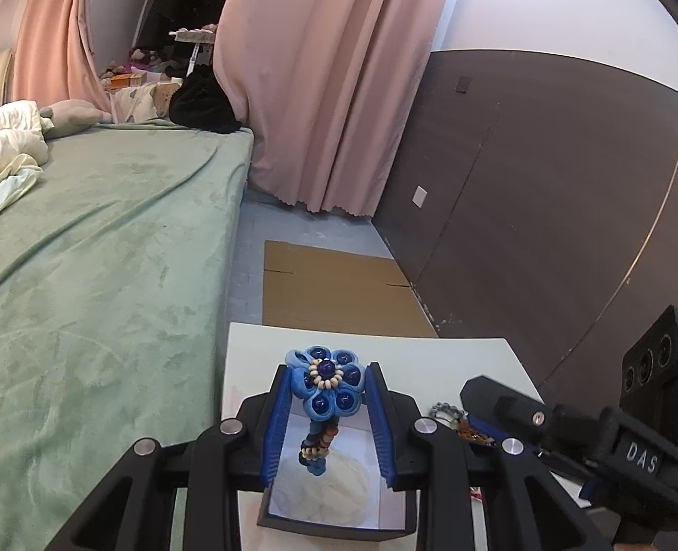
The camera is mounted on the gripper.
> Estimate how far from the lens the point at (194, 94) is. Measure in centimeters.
Around 112.2cm
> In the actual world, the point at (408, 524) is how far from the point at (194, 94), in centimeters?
Around 163.4cm
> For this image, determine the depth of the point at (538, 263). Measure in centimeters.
Around 74.2cm
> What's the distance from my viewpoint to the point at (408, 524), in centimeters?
Around 14.8cm
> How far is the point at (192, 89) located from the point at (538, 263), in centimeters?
Around 165.1cm
